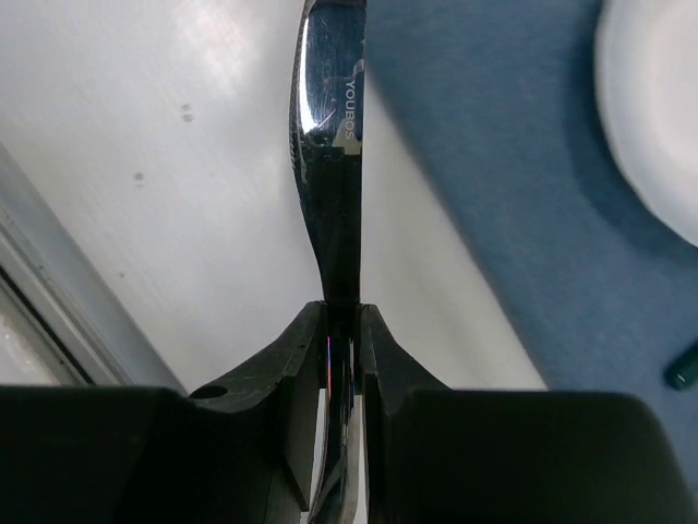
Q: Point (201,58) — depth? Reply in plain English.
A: The camera sees point (201,58) at a depth of 21.4cm.
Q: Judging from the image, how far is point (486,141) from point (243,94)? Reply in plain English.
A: A string stretched from point (486,141) to point (243,94) would measure 13.3cm.
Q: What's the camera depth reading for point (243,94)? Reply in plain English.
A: Point (243,94) appears at a camera distance of 21.9cm.
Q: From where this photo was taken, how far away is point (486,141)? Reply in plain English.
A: Point (486,141) is at a depth of 23.7cm.
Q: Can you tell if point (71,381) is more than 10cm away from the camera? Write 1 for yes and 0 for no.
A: 1
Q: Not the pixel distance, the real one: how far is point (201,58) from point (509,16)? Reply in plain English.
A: Straight-line distance, point (201,58) to point (509,16): 16.5cm.
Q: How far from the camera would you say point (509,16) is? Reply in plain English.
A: Point (509,16) sits 23.1cm from the camera.
